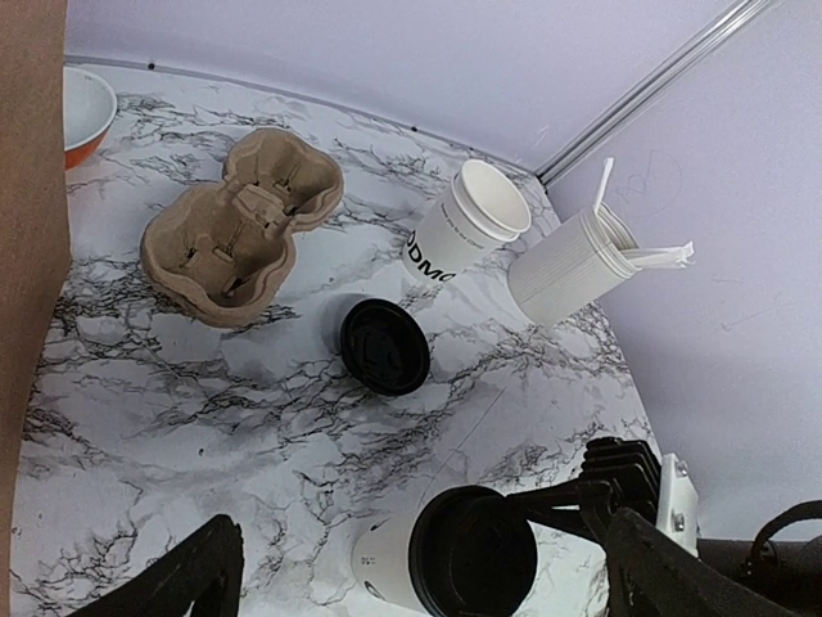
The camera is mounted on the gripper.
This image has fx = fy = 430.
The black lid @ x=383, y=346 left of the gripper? yes
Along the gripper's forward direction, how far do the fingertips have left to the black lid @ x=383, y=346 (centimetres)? 28.8 cm
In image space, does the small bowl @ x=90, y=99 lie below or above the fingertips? above
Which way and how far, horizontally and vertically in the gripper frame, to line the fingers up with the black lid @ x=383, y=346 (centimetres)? left by 3.5 cm and down by 10.3 cm
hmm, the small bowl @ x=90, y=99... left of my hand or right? left
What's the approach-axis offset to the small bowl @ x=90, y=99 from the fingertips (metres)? 0.264 m
